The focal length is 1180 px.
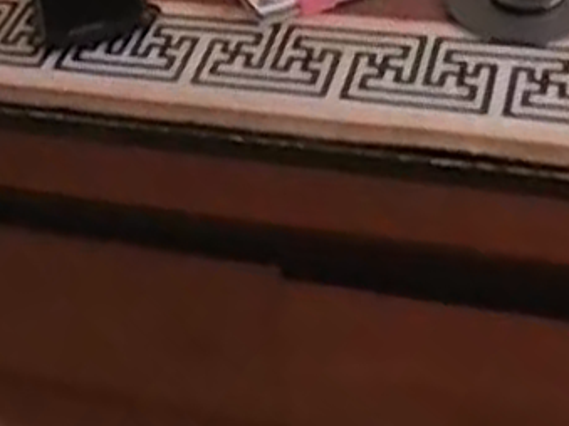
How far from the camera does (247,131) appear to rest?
728 mm

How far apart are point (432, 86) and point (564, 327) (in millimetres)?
193

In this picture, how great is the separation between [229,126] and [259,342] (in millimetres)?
211

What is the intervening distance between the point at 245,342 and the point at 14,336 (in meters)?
0.230

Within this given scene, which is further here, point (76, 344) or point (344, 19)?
point (76, 344)

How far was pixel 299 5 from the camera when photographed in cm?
80.1

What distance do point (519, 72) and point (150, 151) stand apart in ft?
0.756

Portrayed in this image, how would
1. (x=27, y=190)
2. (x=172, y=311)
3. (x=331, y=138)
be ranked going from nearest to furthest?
(x=331, y=138), (x=27, y=190), (x=172, y=311)

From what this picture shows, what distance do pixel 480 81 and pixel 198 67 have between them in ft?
0.581

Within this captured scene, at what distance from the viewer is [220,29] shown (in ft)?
2.599

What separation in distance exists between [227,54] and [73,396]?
39.7cm

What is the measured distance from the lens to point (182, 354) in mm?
940

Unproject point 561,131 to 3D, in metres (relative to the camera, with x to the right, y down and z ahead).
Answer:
(0.157, -0.046, 0.706)

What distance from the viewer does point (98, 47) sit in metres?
0.784

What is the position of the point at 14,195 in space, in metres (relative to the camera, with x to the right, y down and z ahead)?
(-0.194, -0.013, 0.836)

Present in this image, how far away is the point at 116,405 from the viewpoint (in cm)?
102.4

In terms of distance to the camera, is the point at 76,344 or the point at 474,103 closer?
the point at 474,103

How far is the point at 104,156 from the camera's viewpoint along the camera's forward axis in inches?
30.08

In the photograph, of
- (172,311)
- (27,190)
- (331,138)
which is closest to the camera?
(331,138)

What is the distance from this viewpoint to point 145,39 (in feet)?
2.589

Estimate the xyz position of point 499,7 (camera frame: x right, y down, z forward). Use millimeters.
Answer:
(139, -134, 802)

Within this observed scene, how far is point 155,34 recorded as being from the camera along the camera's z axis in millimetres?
792

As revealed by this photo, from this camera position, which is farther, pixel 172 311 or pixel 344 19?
pixel 172 311
